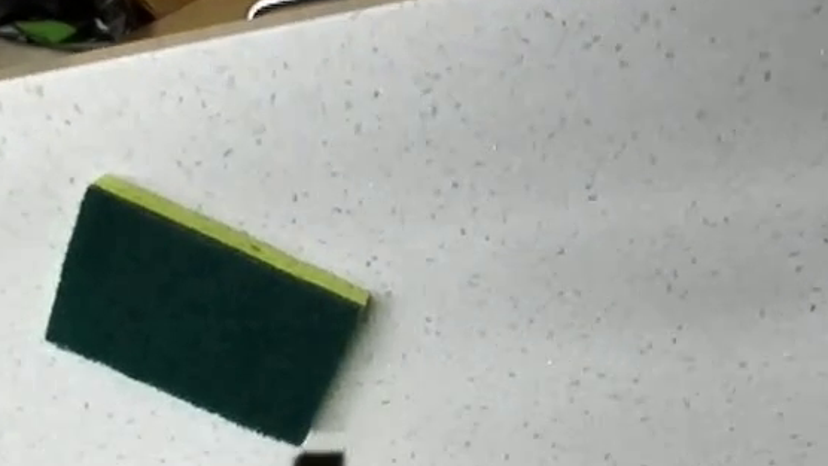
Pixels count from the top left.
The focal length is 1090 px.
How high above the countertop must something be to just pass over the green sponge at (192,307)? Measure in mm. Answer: 17
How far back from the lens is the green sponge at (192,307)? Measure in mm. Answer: 412
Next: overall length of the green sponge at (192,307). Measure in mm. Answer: 111
